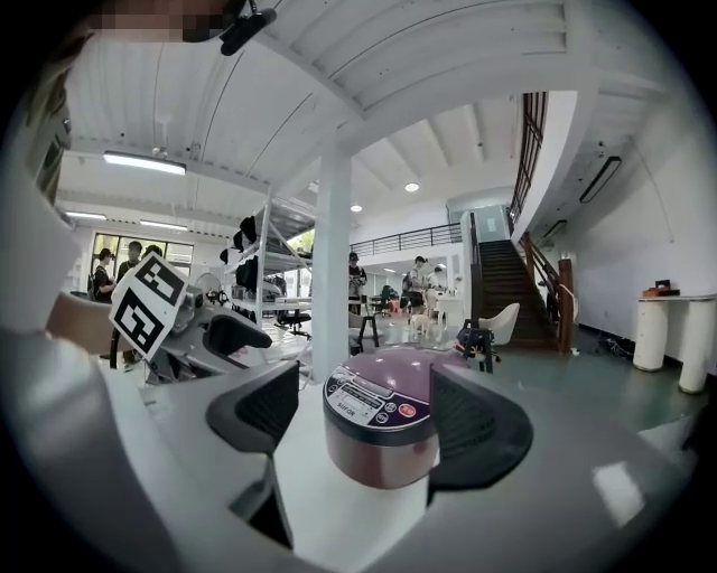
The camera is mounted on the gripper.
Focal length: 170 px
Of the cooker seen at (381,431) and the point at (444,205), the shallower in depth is the cooker seen at (381,431).
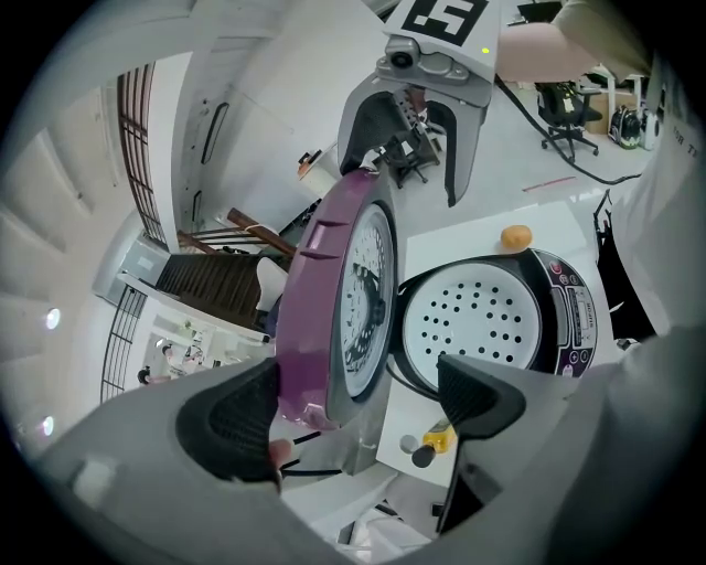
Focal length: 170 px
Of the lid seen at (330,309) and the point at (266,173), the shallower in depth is the lid seen at (330,309).
